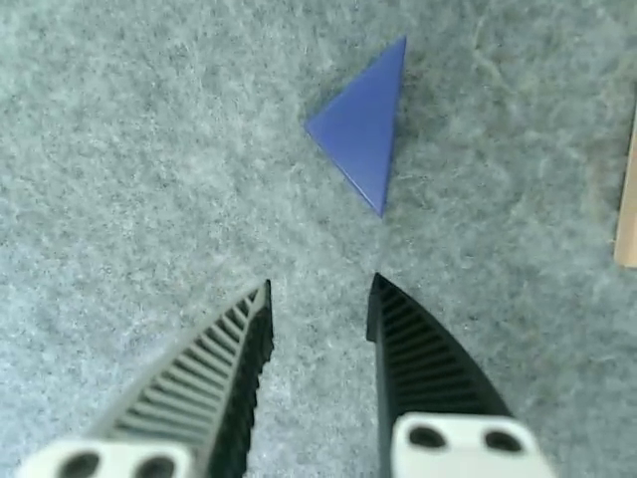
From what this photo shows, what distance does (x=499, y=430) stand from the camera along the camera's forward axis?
0.076 meters

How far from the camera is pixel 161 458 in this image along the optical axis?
2.76 inches

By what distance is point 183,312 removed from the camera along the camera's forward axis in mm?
201

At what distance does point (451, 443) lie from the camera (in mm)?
73

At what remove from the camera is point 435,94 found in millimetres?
176

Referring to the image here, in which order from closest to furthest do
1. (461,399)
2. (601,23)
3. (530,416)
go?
1. (461,399)
2. (601,23)
3. (530,416)

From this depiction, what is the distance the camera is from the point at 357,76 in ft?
0.570

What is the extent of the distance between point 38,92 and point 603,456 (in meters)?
0.303

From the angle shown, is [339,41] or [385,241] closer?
[339,41]

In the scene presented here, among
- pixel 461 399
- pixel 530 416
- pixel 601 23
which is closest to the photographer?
pixel 461 399

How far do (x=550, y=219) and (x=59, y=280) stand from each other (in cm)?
21.3

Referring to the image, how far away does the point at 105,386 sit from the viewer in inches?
8.34

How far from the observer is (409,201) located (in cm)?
18.7

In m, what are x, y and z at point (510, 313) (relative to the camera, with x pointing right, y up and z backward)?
(0.086, -0.032, -0.201)

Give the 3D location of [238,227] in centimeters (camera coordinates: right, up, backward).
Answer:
(-3.3, 0.5, -19.1)

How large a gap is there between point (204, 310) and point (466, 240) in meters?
0.118

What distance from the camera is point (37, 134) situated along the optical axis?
0.590 ft

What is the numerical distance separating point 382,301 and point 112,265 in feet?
0.433

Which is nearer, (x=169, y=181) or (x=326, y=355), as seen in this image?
(x=169, y=181)

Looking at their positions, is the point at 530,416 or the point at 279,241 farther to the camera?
the point at 530,416

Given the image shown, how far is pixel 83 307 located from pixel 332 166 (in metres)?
0.127

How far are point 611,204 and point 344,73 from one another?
12.4 centimetres

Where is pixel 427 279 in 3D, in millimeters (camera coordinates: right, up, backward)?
(48, -17, -197)
